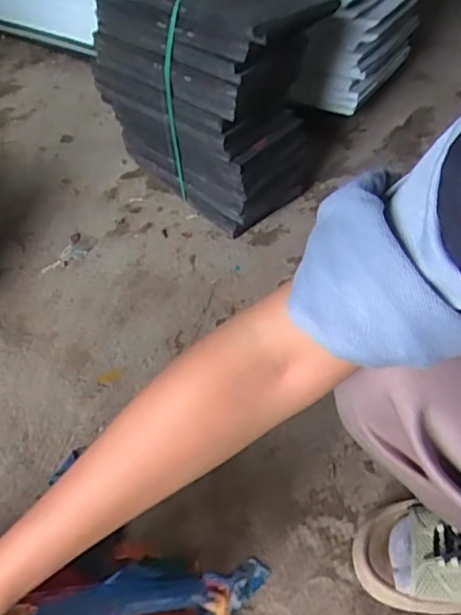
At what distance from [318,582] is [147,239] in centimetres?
56.5

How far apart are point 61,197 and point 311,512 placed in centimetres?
67.2

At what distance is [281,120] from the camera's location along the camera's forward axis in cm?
92.9

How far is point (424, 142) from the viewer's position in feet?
3.931

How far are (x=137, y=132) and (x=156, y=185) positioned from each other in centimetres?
10.1

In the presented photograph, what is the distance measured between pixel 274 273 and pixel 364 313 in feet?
2.113

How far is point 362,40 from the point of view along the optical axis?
42.66 inches

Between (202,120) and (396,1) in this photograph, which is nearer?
(202,120)

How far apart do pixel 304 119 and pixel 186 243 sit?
11.06 inches

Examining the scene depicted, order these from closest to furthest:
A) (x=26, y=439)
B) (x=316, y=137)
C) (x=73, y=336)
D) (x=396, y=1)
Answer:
(x=26, y=439)
(x=73, y=336)
(x=316, y=137)
(x=396, y=1)

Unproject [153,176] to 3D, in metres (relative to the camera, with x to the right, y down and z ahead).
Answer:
(-0.135, -0.228, 1.027)

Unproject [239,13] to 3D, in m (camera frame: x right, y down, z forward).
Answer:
(0.013, -0.417, 0.835)

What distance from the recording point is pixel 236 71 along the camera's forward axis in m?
0.777

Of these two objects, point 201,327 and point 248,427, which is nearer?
point 248,427

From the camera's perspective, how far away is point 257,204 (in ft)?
3.053

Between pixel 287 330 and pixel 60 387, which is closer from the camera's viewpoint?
pixel 287 330

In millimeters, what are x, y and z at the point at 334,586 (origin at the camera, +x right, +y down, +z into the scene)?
(104, 278, 600)

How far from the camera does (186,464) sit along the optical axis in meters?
0.323

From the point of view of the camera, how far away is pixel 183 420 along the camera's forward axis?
0.311 m

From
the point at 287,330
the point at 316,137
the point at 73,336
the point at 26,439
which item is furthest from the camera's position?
the point at 316,137

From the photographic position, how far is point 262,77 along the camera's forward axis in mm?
813

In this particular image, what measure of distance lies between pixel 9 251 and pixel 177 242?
0.261m

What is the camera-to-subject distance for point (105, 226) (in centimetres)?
97.5
